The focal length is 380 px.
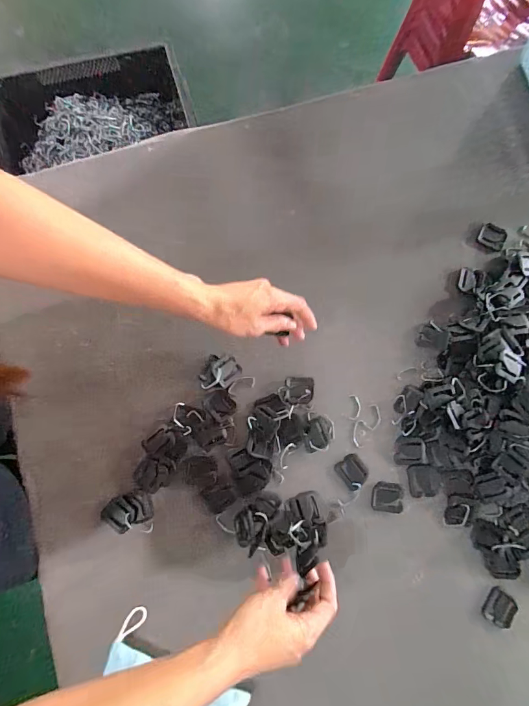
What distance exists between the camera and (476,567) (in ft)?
1.530

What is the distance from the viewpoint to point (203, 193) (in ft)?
1.764

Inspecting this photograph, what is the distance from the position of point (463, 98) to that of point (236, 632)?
0.792 metres

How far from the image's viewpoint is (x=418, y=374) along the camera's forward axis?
1.674ft

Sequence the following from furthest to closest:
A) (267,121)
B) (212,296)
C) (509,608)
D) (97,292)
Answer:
(267,121) → (509,608) → (212,296) → (97,292)

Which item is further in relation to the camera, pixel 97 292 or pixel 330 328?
pixel 330 328

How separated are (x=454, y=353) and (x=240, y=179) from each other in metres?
0.381

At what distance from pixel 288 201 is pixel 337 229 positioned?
8.0cm

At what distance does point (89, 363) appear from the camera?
1.677 feet

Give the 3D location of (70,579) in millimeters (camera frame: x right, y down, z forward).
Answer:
(-233, 273, 456)

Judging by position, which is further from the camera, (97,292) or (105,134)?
(105,134)

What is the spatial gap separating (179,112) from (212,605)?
0.833m

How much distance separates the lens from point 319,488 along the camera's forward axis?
1.578ft

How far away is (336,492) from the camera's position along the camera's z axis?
0.480 meters

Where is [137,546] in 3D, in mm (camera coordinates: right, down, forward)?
(-157, 239, 468)

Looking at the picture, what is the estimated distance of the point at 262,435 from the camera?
48.2 cm

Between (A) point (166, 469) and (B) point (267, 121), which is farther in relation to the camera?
(B) point (267, 121)

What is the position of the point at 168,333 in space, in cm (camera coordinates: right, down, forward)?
(-13.1, -2.6, 52.0)

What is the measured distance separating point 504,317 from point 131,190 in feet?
1.764

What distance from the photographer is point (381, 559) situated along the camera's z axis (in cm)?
47.5

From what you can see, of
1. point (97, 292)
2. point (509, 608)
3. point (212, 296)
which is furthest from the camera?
point (509, 608)

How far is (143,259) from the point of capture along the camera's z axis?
0.324m

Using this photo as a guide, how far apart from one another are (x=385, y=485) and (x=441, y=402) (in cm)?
12.8
